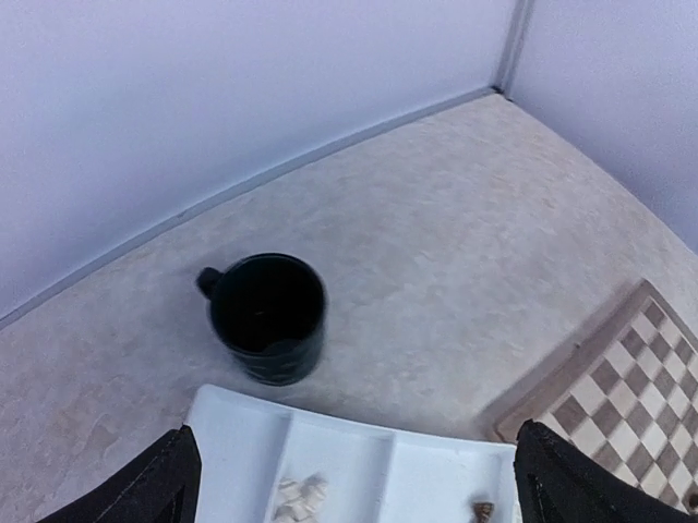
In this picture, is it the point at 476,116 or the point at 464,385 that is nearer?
the point at 464,385

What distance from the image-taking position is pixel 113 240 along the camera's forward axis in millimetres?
420

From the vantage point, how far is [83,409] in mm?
295

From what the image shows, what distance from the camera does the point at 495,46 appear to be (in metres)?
0.610

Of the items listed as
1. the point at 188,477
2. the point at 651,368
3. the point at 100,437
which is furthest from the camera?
the point at 651,368

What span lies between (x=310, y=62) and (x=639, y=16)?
52.4 centimetres

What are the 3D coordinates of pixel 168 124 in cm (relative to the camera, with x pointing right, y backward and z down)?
(-19.9, -37.1, -15.0)

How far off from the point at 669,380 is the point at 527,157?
1.240 ft

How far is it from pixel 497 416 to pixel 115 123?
1.538 feet

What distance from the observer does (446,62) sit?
57.1 centimetres

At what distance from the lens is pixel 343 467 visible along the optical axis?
0.929ft

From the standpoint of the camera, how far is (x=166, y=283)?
15.07 inches

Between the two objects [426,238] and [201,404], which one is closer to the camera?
[201,404]

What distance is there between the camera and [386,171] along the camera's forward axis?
49.5 centimetres

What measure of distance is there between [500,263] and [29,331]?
1.815ft

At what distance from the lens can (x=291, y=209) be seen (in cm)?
44.9

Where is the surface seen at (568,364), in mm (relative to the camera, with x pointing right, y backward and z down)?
(206, -316, 97)

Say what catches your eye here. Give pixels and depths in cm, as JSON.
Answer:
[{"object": "black mug", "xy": [267, 316], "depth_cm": 34.4}]
